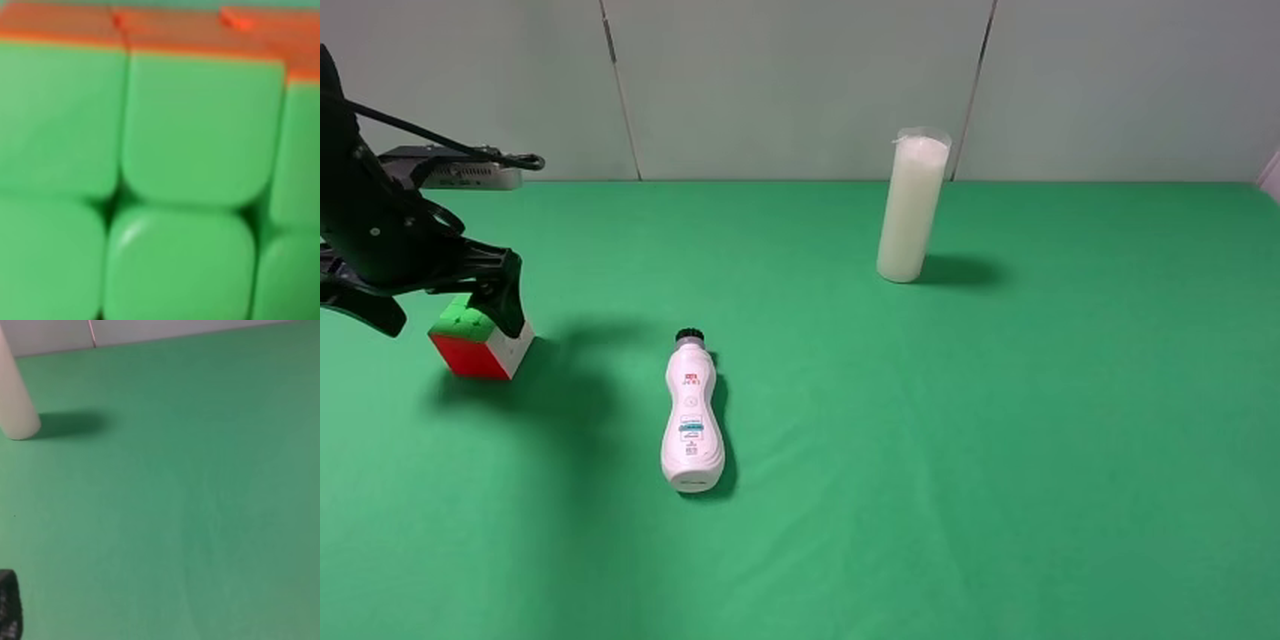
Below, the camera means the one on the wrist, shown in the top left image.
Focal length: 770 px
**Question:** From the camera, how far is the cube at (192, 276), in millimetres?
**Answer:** 109mm

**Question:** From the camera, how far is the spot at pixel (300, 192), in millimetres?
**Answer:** 107mm

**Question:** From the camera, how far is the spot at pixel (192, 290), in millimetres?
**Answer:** 110mm

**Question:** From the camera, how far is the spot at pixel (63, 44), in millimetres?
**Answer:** 98mm

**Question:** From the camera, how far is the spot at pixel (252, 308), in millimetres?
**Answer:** 113mm

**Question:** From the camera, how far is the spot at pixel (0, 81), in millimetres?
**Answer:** 99mm

